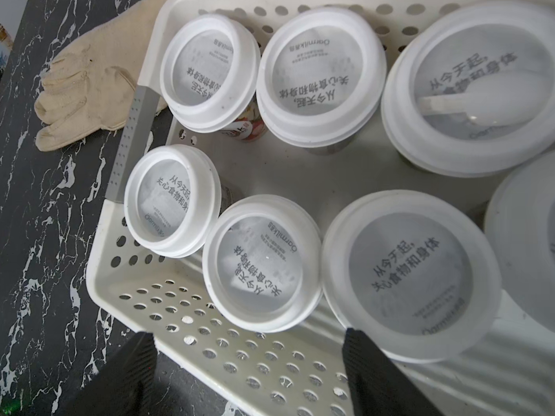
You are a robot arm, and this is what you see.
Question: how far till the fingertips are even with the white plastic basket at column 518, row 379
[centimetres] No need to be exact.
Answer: 3 centimetres

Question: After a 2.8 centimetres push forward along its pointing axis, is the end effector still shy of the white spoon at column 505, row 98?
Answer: yes

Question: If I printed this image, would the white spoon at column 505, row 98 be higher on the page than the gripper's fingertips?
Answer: yes

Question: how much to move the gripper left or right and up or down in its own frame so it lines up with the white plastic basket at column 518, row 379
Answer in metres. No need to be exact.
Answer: right by 0.16 metres, down by 0.07 metres

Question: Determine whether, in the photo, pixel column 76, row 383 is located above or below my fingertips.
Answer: below

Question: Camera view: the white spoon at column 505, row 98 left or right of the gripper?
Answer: right

